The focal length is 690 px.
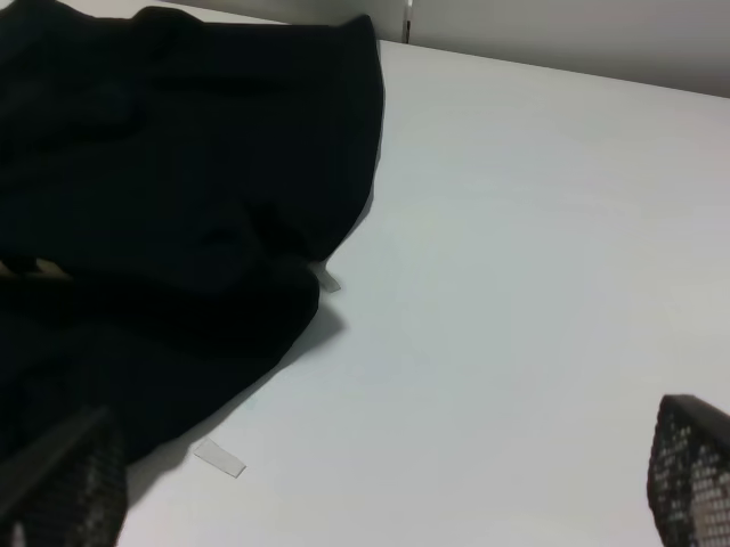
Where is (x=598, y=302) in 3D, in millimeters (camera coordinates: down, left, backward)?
(19, -156, -473)

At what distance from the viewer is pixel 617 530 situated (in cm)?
37.1

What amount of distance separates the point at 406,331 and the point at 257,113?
0.22 metres

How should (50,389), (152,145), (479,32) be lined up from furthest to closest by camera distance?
(479,32) → (152,145) → (50,389)

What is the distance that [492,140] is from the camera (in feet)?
1.90

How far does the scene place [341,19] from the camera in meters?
0.67

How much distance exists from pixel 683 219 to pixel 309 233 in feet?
0.94

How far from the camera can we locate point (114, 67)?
0.57 metres

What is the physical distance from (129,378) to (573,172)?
1.208 ft

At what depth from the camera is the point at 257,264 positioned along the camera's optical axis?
417 millimetres

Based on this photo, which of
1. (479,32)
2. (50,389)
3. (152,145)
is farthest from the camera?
(479,32)

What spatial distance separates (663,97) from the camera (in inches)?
25.00

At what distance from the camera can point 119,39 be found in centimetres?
58.9

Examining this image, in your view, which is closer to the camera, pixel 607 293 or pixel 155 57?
pixel 607 293

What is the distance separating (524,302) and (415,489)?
0.509ft

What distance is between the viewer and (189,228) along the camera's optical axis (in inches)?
17.16

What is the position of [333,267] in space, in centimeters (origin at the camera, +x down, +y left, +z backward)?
(-0.5, 2.3, -47.7)

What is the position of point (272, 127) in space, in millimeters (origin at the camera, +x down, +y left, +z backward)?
(-114, 74, -537)

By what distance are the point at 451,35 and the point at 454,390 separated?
0.38 meters

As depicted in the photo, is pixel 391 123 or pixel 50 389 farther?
pixel 391 123

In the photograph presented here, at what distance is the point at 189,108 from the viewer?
1.791ft

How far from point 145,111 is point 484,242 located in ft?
0.91

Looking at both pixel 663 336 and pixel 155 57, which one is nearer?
pixel 663 336
